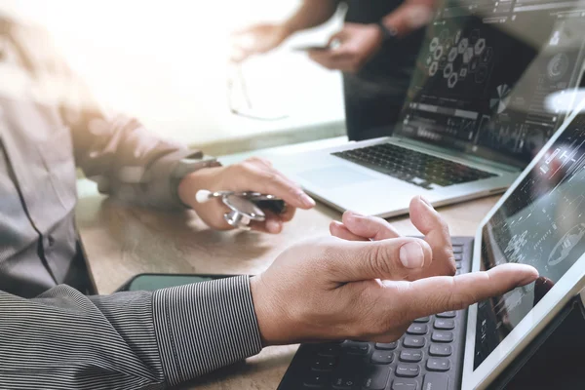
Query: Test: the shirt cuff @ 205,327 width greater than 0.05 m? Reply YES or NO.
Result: YES.
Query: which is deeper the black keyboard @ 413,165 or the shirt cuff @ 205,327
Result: The black keyboard.
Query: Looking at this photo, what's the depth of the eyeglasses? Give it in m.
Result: The eyeglasses sit about 1.249 m away.
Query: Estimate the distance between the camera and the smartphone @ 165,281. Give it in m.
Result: Somewhere near 0.596 m.
